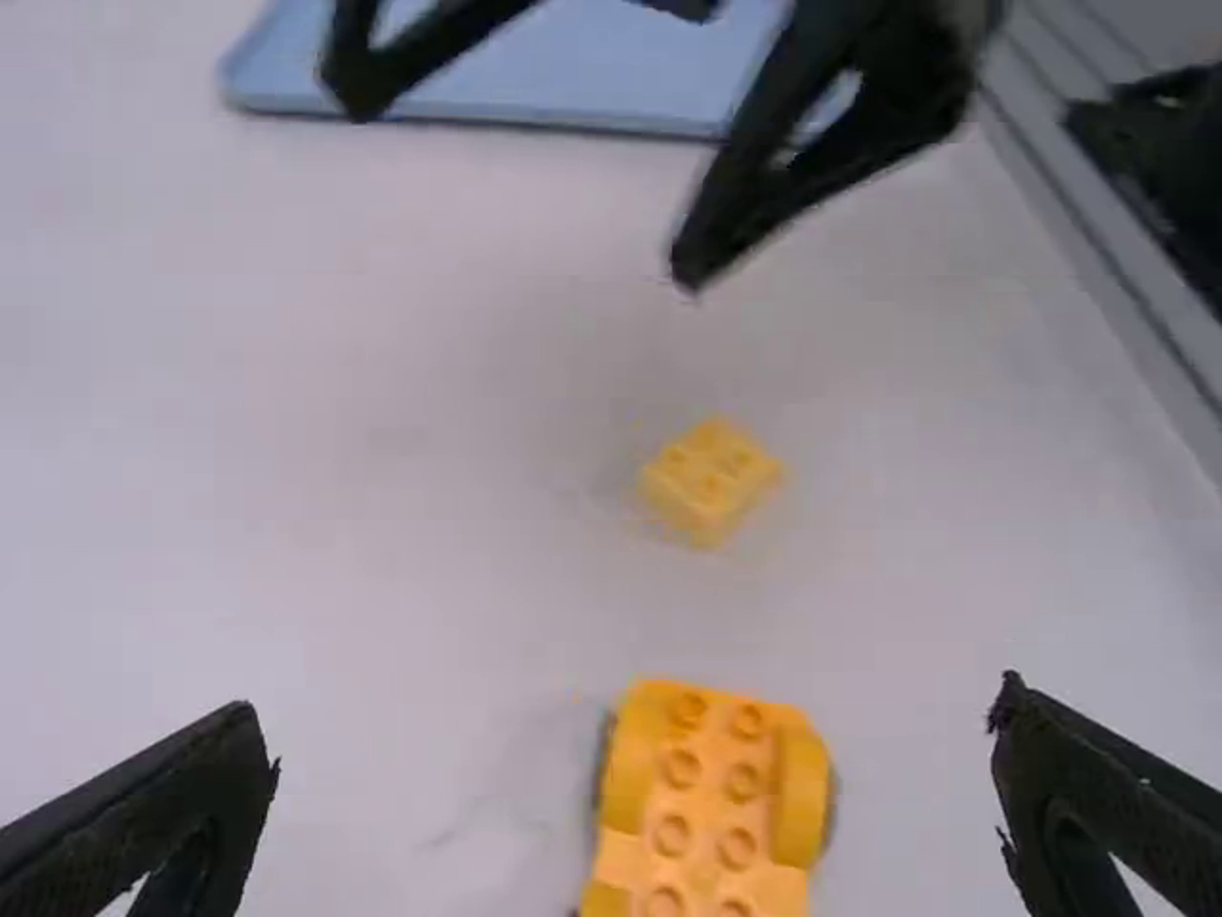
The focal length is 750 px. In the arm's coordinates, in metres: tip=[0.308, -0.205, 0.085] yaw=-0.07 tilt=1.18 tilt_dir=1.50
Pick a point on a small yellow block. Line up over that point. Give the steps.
Small yellow block: at (709, 482)
Going straight down, the gripper lands at: (628, 905)
Gap right in the picture ~ 0.028 m
Gap up in the picture ~ 0.130 m
Picture right, in the arm's axes = (cos(yaw), sin(yaw)) = (cos(-0.07), sin(-0.07)) = (0.998, -0.070)
Picture up, in the arm's axes = (-sin(yaw), cos(yaw)) = (0.070, 0.998)
Move = gap right * picture right + gap up * picture up = 0.028 * (0.998, -0.070) + 0.130 * (0.070, 0.998) = (0.037, 0.128) m
Goal = tip + move = (0.308, -0.205) + (0.037, 0.128) = (0.345, -0.077) m
Distance to move = sqrt(0.037**2 + 0.128**2) = 0.133 m
Lined up already (within 0.02 m)? 0.133 >= 0.02, so no
